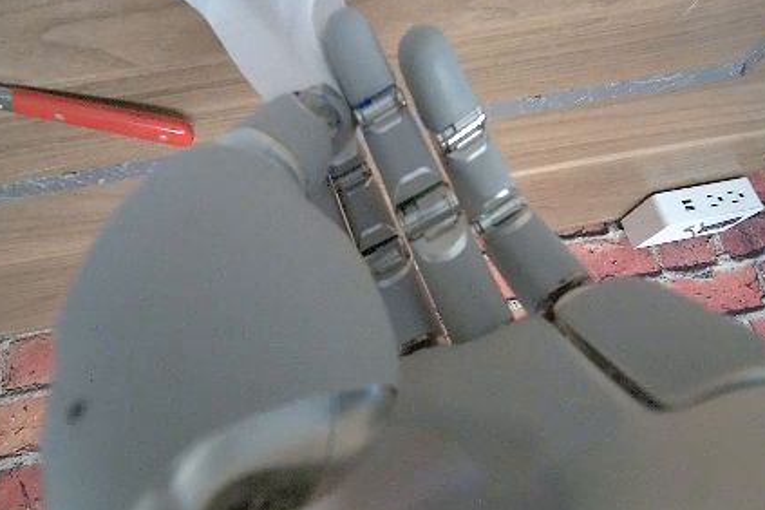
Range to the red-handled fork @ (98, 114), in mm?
Looks like 227 millimetres.
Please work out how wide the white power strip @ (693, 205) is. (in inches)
Best guess: 2.6 inches.
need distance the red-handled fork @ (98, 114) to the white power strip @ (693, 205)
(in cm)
I get 64.5 centimetres.
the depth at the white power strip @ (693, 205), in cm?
52.6 centimetres from the camera.
